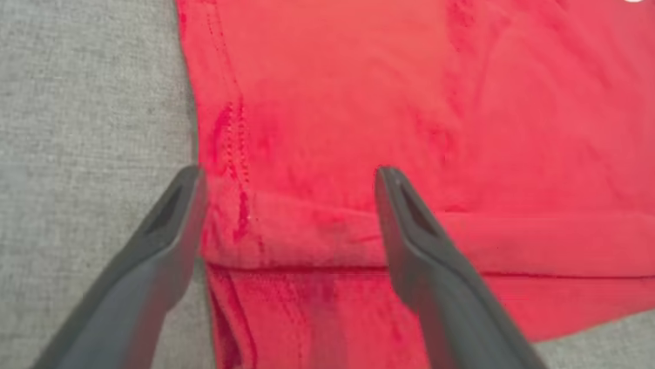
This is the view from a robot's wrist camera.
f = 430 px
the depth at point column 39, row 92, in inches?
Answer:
4.8 in
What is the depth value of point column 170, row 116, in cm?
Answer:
13.7 cm
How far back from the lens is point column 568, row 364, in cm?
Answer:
17.0 cm
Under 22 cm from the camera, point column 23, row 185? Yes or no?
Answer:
Yes
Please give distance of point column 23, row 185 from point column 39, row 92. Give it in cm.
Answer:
3.2 cm
